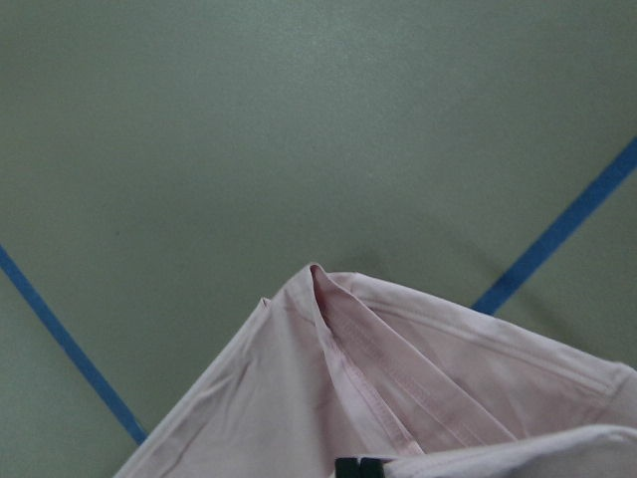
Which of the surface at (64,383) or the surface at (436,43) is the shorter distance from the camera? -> The surface at (436,43)
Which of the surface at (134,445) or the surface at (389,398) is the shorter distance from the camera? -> The surface at (389,398)
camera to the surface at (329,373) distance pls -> 24.6 cm
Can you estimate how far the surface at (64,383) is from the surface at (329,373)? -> 17.4 cm
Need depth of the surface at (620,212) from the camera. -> 21.8 cm
